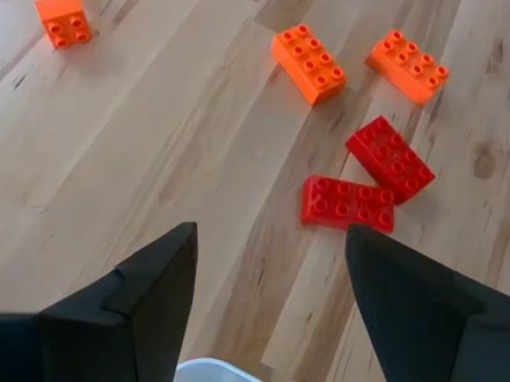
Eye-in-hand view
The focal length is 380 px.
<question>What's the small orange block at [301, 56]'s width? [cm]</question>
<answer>3.6</answer>
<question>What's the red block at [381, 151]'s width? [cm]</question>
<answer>3.5</answer>
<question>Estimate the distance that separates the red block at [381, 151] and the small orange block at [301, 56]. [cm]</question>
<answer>10.0</answer>
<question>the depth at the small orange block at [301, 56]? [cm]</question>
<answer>30.7</answer>
